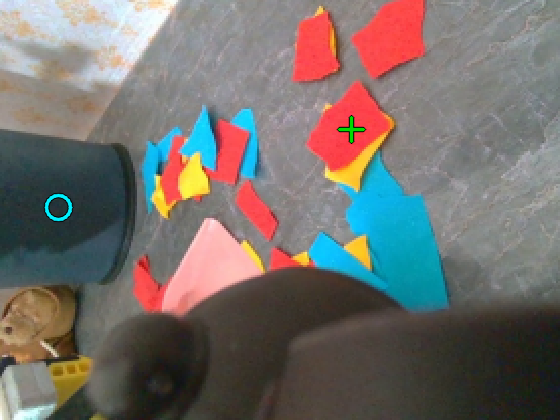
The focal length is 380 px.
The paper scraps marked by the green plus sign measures 6.5 centimetres across.
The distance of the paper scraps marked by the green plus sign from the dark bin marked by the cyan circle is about 42.1 centimetres.
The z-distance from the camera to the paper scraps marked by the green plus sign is 29.3 centimetres.
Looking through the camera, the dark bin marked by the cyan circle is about 49.3 centimetres away.
